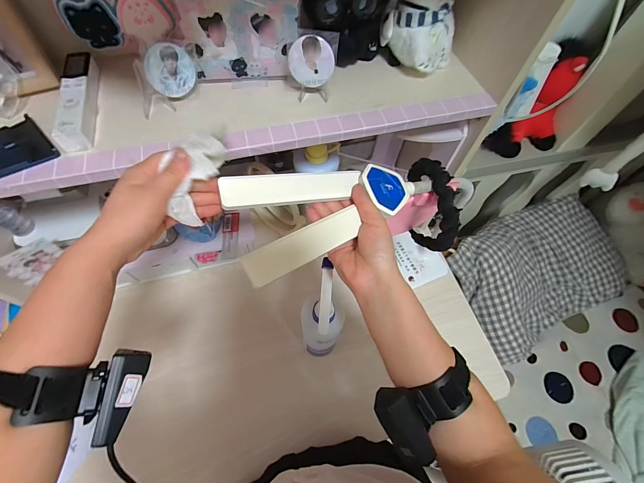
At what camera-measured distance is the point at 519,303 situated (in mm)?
843

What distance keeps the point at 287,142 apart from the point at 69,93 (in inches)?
10.25

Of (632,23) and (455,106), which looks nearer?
(455,106)

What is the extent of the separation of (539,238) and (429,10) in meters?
0.863

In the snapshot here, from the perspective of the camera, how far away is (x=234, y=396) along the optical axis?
0.550 m

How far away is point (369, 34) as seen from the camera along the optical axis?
42.4 centimetres

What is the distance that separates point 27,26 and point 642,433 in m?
1.479

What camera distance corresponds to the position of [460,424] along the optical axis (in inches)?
11.27

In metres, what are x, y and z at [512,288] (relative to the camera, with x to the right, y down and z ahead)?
(0.516, 0.126, 0.828)

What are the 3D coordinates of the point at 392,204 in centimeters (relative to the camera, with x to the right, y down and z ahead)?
(8.1, -4.3, 35.3)

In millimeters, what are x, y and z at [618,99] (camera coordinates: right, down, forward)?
(581, -278, 598)

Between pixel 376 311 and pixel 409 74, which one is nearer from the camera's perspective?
pixel 376 311

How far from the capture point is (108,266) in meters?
0.255

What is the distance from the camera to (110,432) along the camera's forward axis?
0.243 meters

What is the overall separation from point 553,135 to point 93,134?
89.1 centimetres

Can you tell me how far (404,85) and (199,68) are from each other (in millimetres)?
280

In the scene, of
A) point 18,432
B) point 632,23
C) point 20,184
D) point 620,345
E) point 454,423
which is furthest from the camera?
point 620,345

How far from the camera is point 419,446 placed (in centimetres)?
28.0

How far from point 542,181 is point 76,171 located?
3.547 ft

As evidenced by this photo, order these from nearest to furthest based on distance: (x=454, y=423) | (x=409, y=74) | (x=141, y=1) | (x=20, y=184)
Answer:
(x=454, y=423) → (x=20, y=184) → (x=141, y=1) → (x=409, y=74)

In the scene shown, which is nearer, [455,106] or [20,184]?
[20,184]

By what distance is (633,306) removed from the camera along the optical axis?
3.221 ft

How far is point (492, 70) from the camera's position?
0.412 m
